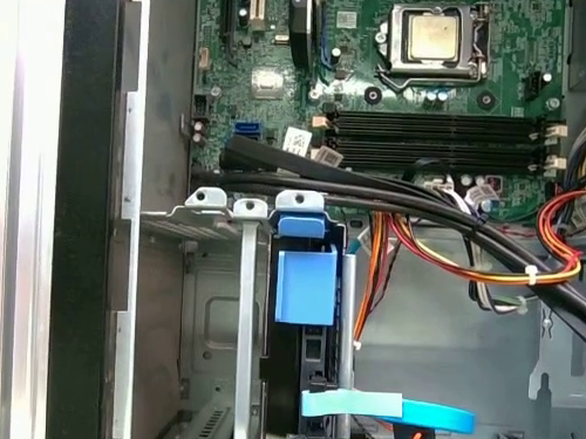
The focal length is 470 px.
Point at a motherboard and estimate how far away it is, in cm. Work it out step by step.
Position in the image: (428, 83)
Edge pixels: (194, 99), (563, 103)
Apparent size = sqrt((563 - 194)**2 + (103 - 99)**2) = 369 px
True size ~ 24.2 cm
Depth = focal length * true size / apparent size = 470 * 24.2 / 369 = 30.8 cm
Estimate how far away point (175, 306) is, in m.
0.301
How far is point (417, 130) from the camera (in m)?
0.299
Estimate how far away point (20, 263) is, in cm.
33.2
